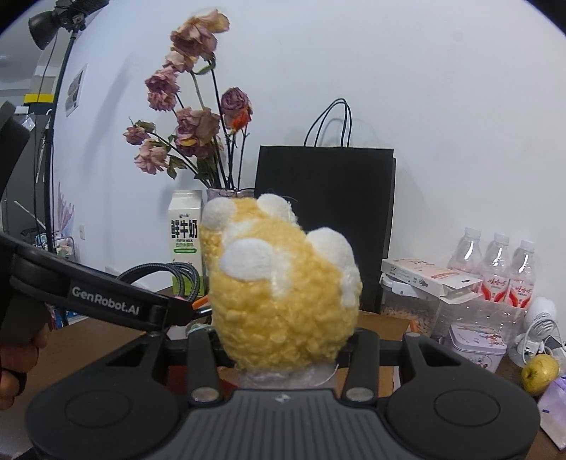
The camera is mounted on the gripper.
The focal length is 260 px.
<question>Could you estimate how far the surface at (132, 134) is from the camera in millimetres? Digits only.</question>
<answer>513</answer>
<question>Find the depth of the surface at (303, 153). (in millimetres) Digits only.</question>
<answer>424</answer>
<question>Any idea how far the surface at (231, 113) is from the surface at (155, 357) in millimetres? Digits only.</question>
<answer>413</answer>
<question>Is distance camera to the surface at (120, 383) smaller than 23 mm?</question>
<answer>no</answer>
